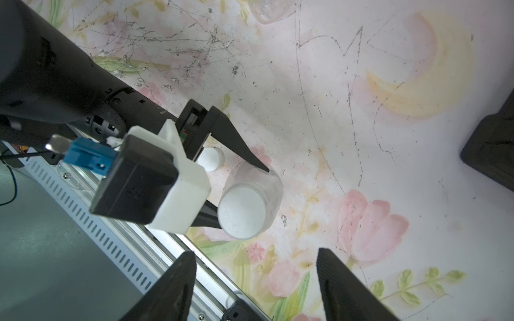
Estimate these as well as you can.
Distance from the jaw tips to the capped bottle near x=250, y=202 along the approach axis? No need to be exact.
The capped bottle near x=250, y=202 is 4 centimeters ahead.
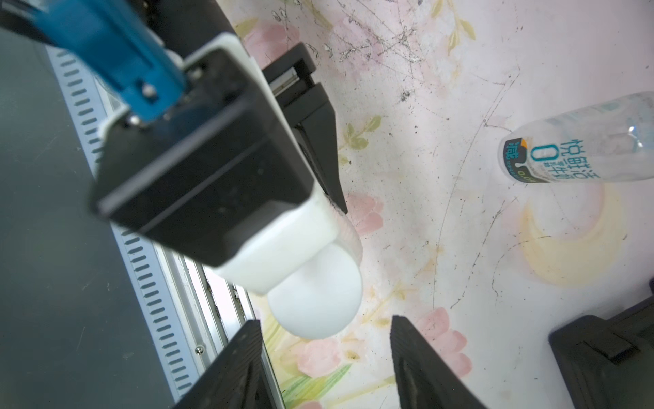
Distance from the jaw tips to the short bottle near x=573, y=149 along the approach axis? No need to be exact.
The short bottle near x=573, y=149 is 15 centimeters ahead.
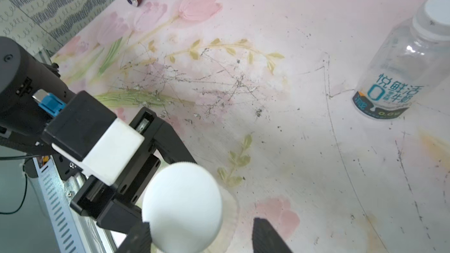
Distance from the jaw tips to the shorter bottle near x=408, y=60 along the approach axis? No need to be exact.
The shorter bottle near x=408, y=60 is 16 centimeters ahead.
